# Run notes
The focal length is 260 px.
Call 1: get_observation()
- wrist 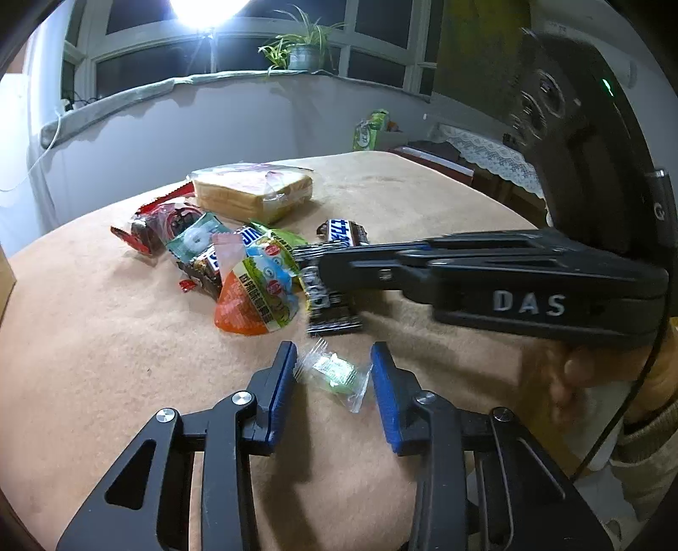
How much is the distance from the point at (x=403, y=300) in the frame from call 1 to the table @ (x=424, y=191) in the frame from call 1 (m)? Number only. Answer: 0.236
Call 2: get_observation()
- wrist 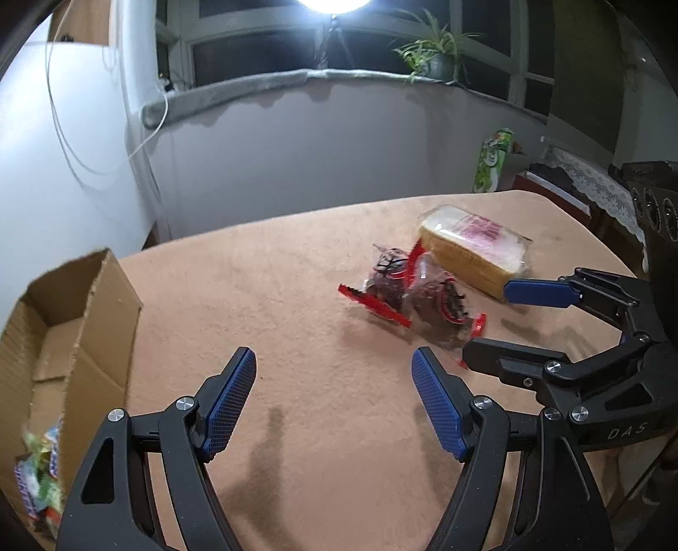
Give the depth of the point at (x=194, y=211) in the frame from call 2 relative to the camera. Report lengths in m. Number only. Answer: 0.631
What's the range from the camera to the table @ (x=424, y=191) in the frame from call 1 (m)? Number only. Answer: 0.337
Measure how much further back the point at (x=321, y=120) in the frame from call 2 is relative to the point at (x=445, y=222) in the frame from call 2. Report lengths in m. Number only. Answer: 0.359
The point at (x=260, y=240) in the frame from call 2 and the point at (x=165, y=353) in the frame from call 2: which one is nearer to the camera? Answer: point at (x=165, y=353) in the frame from call 2
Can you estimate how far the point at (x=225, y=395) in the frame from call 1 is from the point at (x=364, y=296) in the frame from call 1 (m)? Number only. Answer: 0.100
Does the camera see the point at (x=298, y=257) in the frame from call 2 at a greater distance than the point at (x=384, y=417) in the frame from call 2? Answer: Yes
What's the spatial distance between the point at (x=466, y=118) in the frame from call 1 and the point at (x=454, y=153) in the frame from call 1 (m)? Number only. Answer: 0.433
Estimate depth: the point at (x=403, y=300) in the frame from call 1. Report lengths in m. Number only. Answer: 0.165
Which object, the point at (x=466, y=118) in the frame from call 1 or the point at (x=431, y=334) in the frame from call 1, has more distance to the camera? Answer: point at (x=466, y=118) in the frame from call 1
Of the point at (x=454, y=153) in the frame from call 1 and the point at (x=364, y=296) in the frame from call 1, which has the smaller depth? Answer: point at (x=364, y=296) in the frame from call 1
